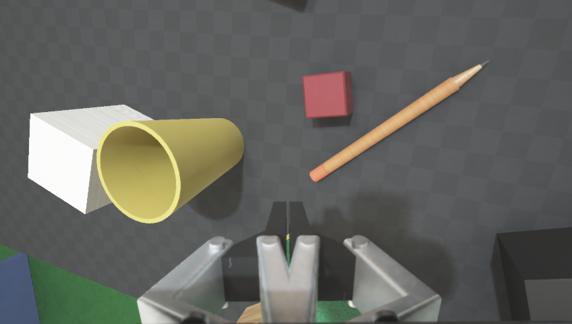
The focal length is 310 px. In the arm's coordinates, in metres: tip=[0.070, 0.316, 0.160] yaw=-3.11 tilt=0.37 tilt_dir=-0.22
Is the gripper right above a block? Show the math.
Block: at (538, 274)
Where the gripper would land: (345, 149)
Error right in the image ≈ 0.118 m
Error up in the image ≈ -0.053 m
Image right, in the arm's axes = (cos(yaw), sin(yaw)) = (cos(-3.11), sin(-3.11)) = (-1.000, -0.032)
Image up, in the arm's axes = (-sin(yaw), cos(yaw)) = (0.032, -1.000)
Move = error right * image right + error up * image up = 0.118 * (-1.000, -0.032) + (-0.053) * (0.032, -1.000) = (-0.120, 0.049) m
Target = tip + move = (0.070, 0.316) + (-0.120, 0.049) = (-0.050, 0.365) m
Length of the move = sqrt((-0.120)^2 + 0.049^2) = 0.130 m
Lined up (within 0.02 m)? 0.130 >= 0.02, so no
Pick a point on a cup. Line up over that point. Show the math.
Cup: at (151, 169)
Where the gripper would land: (345, 149)
Error right in the image ≈ -0.140 m
Error up in the image ≈ -0.014 m
Image right, in the arm's axes = (cos(yaw), sin(yaw)) = (cos(-3.11), sin(-3.11)) = (-1.000, -0.032)
Image up, in the arm's axes = (-sin(yaw), cos(yaw)) = (0.032, -1.000)
Move = error right * image right + error up * image up = -0.140 * (-1.000, -0.032) + (-0.014) * (0.032, -1.000) = (0.140, 0.018) m
Target = tip + move = (0.070, 0.316) + (0.140, 0.018) = (0.210, 0.334) m
Length of the move = sqrt(0.140^2 + 0.018^2) = 0.141 m
Lined up to begin with (within 0.02 m)? 0.141 >= 0.02, so no
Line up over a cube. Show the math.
Cube: at (327, 94)
Where the gripper would land: (345, 149)
Error right in the image ≈ -0.010 m
Error up in the image ≈ 0.042 m
Image right, in the arm's axes = (cos(yaw), sin(yaw)) = (cos(-3.11), sin(-3.11)) = (-1.000, -0.032)
Image up, in the arm's axes = (-sin(yaw), cos(yaw)) = (0.032, -1.000)
Move = error right * image right + error up * image up = -0.010 * (-1.000, -0.032) + 0.042 * (0.032, -1.000) = (0.011, -0.042) m
Target = tip + move = (0.070, 0.316) + (0.011, -0.042) = (0.081, 0.274) m
Length of the move = sqrt(0.011^2 + (-0.042)^2) = 0.043 m
Lined up to begin with (within 0.02 m)? 0.043 >= 0.02, so no
